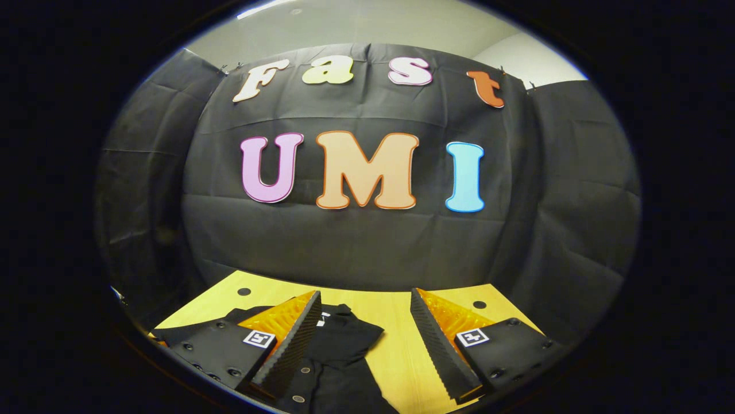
Work out how far point (378, 179) is from the camera's viewpoint. Measure in metres. Return JSON. Answer: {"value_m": 0.63}
Tell me: point (397, 141) or point (256, 308), which is nearer the camera? Return JSON. Answer: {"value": "point (256, 308)"}
Compare the depth of point (449, 245) and point (464, 302); which is closer to the camera? Return JSON. Answer: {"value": "point (464, 302)"}
Need depth of point (398, 187) from the camera. Measure in metres. Return JSON. Answer: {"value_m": 0.63}
What's the distance to point (478, 291) from the camera position, in metres? Return JSON. Answer: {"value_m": 0.61}
How far is point (449, 245) located from point (256, 308), in metres? Return JSON. Answer: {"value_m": 0.72}
Measure the straight-line distance from point (378, 179) to point (478, 291). Measure in metres. Return JSON. Answer: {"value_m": 0.62}
How long would a straight line from point (398, 187) to point (464, 302) be, in metres? Return JSON. Answer: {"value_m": 0.52}
